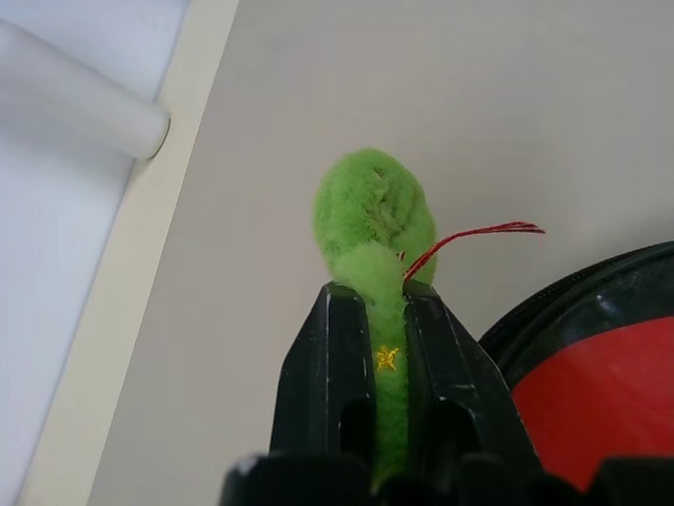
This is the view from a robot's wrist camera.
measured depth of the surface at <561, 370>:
12.7 cm.
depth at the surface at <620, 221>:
13.7 cm.
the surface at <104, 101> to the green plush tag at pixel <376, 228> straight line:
52.5 cm.
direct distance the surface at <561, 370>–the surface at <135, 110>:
55.0 cm.
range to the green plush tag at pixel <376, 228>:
9.7 cm.
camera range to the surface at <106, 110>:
50.0 cm.
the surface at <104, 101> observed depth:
49.6 cm.
